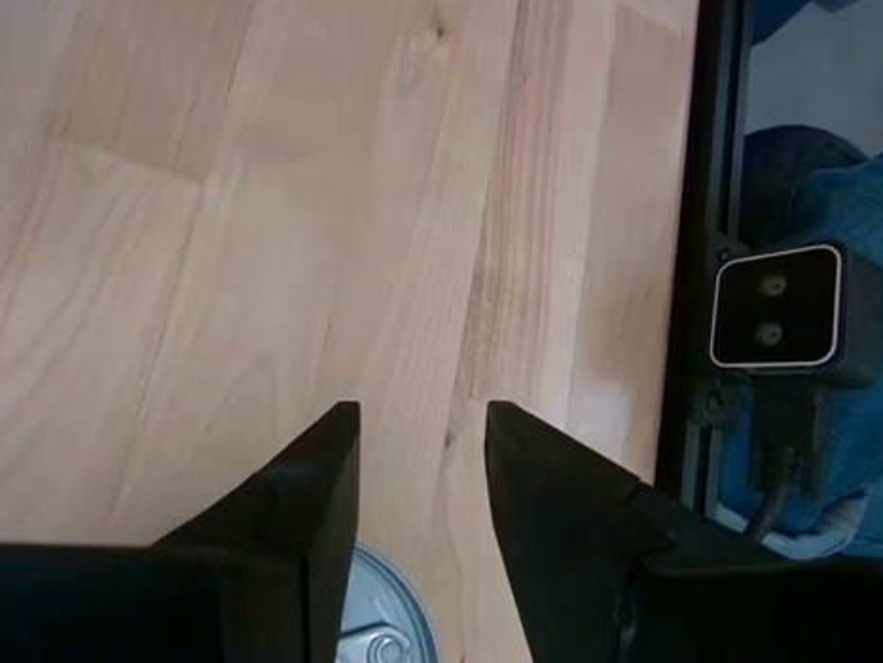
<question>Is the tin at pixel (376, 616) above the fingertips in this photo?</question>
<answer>Nope.</answer>
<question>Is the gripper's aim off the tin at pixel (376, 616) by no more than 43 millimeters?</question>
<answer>Nope.</answer>
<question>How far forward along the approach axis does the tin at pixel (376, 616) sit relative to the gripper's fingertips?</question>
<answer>To be level with the tin at pixel (376, 616), the gripper must still advance 2.9 centimeters.</answer>
